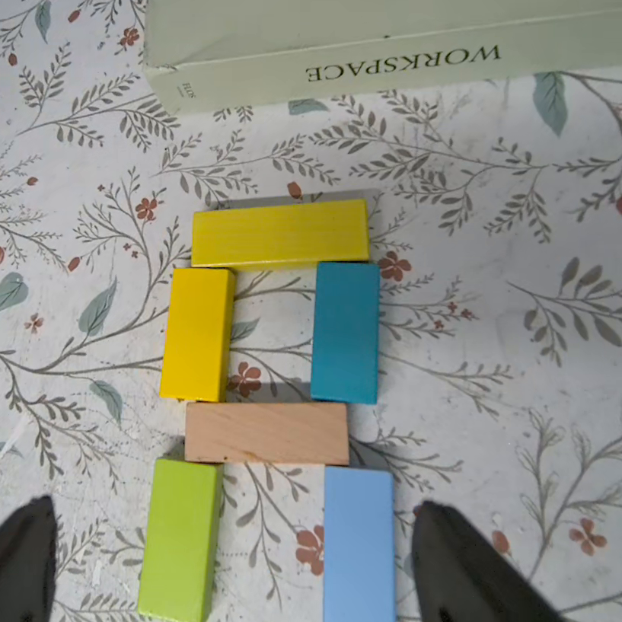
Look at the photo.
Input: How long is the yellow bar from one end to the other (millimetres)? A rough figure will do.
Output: I make the yellow bar about 90 mm.
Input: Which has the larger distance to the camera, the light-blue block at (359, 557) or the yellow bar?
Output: Probably the yellow bar.
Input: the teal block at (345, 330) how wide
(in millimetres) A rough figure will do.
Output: It's about 30 mm across.
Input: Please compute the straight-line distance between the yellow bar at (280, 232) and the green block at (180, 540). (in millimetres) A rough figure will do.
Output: It's about 142 mm.
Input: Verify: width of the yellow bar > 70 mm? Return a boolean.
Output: False
